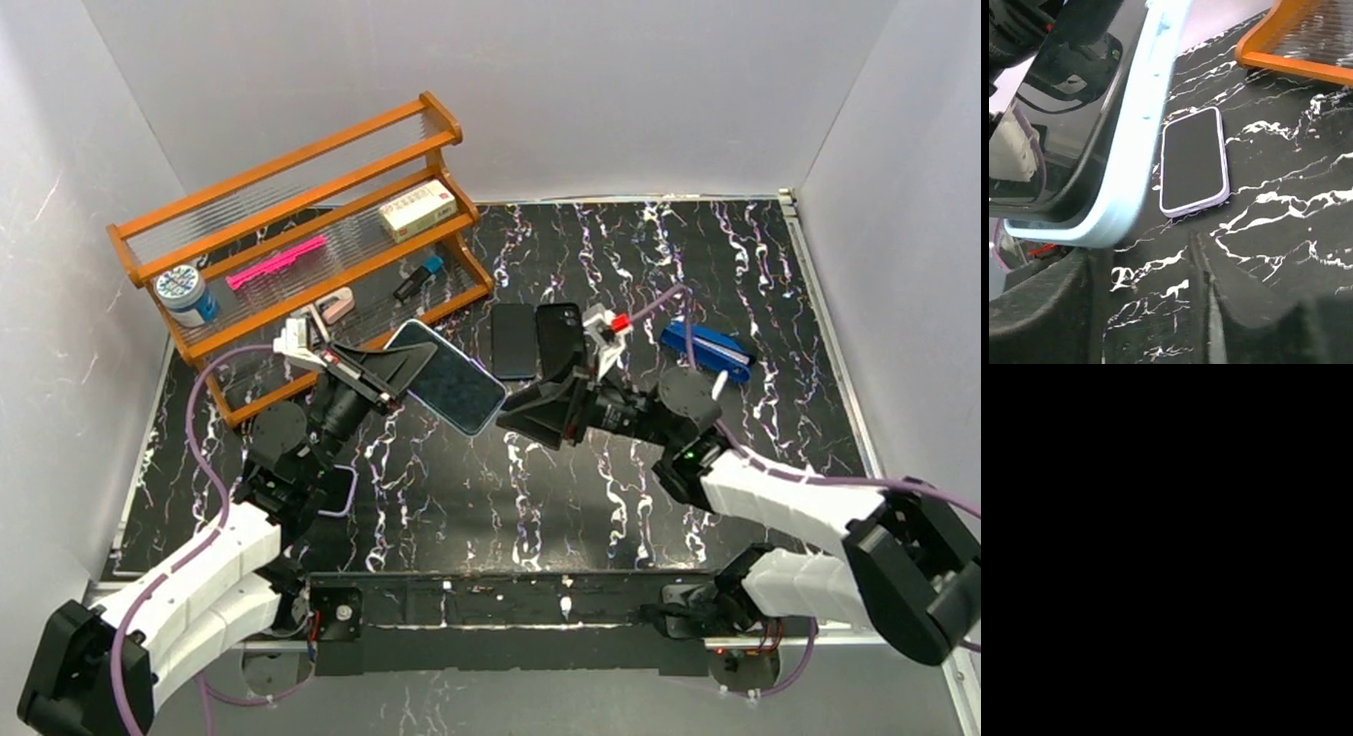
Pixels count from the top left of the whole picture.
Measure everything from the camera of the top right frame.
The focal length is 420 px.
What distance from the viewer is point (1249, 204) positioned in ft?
1.338

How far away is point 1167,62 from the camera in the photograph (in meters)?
0.109

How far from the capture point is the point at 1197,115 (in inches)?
20.51

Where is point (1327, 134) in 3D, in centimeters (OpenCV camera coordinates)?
(15.7, -4.8, 42.3)

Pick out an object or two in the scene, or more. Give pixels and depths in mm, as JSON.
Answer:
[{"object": "small lilac-edged phone", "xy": [1193, 159], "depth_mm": 471}]

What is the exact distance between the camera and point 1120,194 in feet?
0.323

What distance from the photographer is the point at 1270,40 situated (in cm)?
55.1

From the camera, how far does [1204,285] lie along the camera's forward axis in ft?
0.353

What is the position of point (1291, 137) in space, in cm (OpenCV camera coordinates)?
(12.6, -4.7, 44.2)

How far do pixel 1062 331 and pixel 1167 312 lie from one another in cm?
29.4

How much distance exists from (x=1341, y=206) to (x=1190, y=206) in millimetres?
143

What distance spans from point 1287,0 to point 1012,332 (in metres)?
0.580

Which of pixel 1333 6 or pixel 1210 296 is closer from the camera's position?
pixel 1210 296

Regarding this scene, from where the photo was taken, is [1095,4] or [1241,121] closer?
[1095,4]

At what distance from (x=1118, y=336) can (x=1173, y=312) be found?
55mm

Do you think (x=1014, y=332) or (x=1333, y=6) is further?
(x=1333, y=6)

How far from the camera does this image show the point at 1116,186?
0.322 ft

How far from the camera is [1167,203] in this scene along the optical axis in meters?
0.442
